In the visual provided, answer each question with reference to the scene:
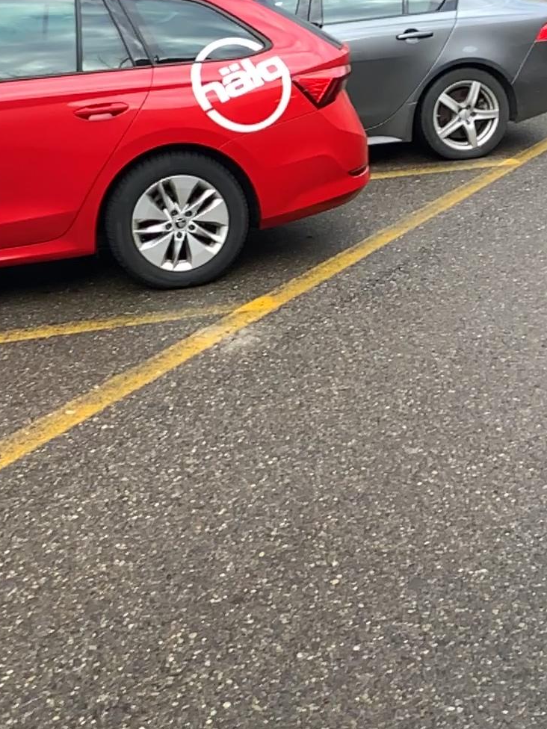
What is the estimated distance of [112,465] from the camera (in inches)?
145

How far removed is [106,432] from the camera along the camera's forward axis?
392cm

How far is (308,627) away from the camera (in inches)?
110

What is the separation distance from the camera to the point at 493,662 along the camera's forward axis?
8.64 feet

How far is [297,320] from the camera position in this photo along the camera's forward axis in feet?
16.0

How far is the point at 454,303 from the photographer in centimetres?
494

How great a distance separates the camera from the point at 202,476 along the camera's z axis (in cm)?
358

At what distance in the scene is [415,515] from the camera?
10.7ft
